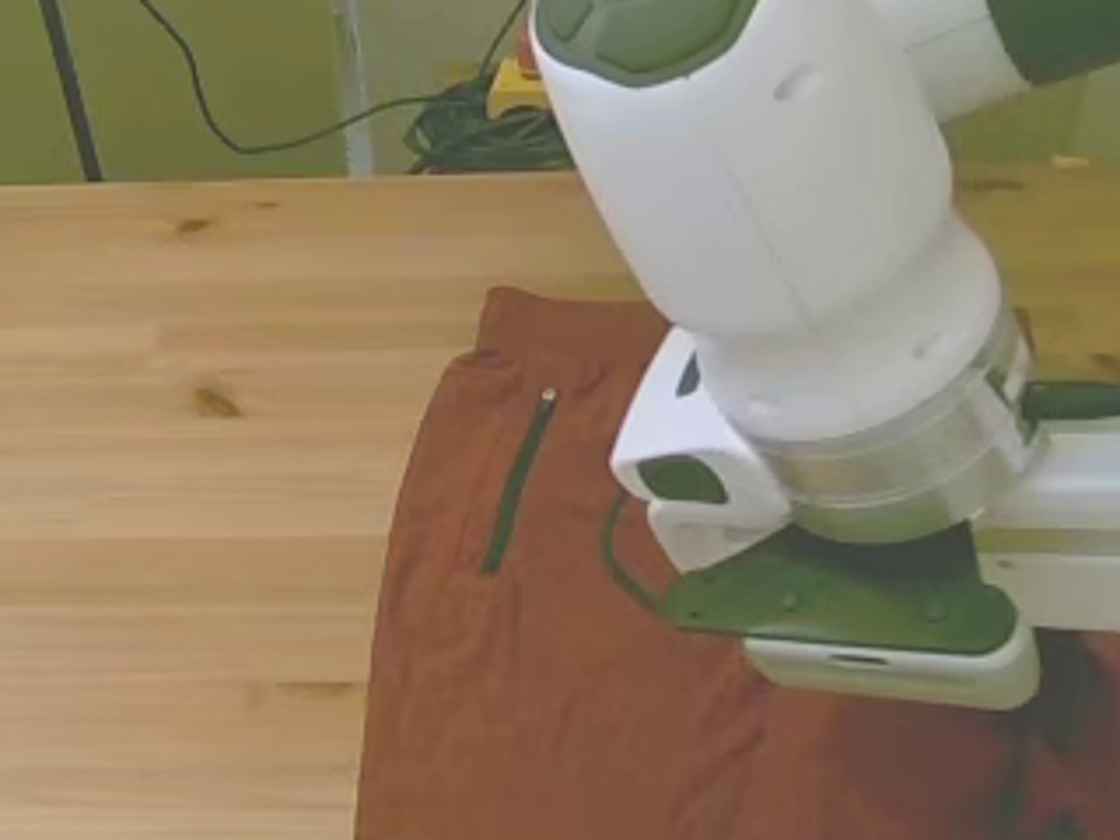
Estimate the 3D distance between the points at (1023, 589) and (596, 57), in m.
0.222
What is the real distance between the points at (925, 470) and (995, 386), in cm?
2.9
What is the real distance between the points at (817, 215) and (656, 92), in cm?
4.9
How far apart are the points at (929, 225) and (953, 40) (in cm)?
6.9
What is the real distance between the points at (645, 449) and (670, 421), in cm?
1.2
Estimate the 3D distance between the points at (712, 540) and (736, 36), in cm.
22.2
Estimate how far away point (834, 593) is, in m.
0.467
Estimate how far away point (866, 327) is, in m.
0.349
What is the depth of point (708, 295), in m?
0.346
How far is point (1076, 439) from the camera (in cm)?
38.5
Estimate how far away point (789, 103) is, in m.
0.314
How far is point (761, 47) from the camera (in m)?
0.310
